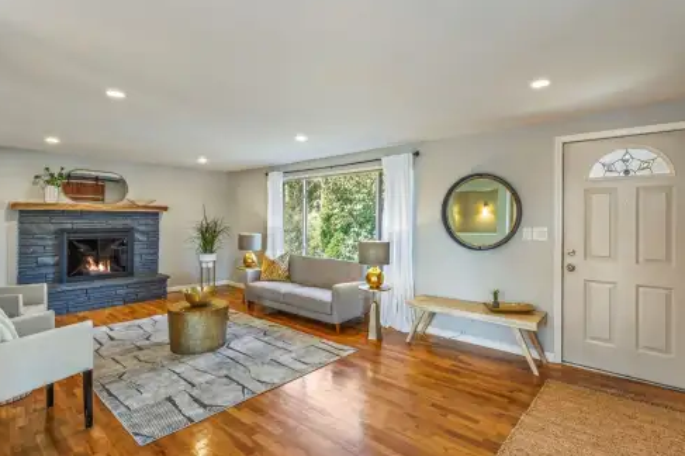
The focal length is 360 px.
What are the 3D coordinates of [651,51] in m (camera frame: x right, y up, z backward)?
(1.78, 1.02, -2.06)

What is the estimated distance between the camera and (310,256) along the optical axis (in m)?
5.57

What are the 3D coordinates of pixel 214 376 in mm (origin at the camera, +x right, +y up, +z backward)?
(-1091, -1269, -3118)

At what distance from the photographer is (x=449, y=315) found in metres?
4.19

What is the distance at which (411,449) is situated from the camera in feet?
7.07

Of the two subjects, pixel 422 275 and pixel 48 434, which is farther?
pixel 422 275

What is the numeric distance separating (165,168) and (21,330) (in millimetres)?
4193

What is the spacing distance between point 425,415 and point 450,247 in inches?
83.3

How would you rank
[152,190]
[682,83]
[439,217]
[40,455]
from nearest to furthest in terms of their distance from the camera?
1. [40,455]
2. [682,83]
3. [439,217]
4. [152,190]

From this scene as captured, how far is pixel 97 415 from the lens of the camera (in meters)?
2.51

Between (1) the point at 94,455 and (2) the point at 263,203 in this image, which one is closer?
(1) the point at 94,455

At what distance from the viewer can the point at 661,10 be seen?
1667mm

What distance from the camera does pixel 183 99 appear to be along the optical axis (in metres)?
2.96

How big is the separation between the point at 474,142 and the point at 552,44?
2.06 metres

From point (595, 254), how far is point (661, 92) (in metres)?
1.39

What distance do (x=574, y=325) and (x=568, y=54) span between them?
8.11 feet

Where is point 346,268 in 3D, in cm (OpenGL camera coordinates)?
(6, -55, -493)

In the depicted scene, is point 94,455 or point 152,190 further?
point 152,190

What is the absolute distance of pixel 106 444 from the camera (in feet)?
7.21

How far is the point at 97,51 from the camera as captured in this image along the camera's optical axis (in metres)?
2.13

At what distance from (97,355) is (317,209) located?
3455 mm

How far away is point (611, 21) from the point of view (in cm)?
176

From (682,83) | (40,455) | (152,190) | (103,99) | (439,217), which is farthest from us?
(152,190)
